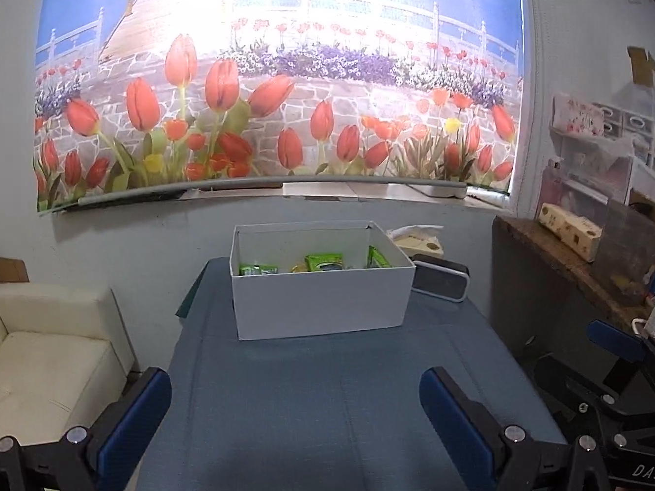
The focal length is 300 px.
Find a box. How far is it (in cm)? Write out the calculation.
Position in the image: (321, 303)
Endpoints: (231, 283), (414, 272)
Size in pixels = sqrt((414 - 231)**2 + (283 - 272)**2) = 183 px
Real size ~ 28.1 cm
Distance = focal length * real size / size in pixels = 300 * 28.1 / 183 = 46.1 cm
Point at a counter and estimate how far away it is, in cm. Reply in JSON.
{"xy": [328, 433], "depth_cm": 33.6}
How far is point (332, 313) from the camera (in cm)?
47.5
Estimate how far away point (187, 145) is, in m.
0.632
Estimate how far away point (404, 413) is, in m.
0.358
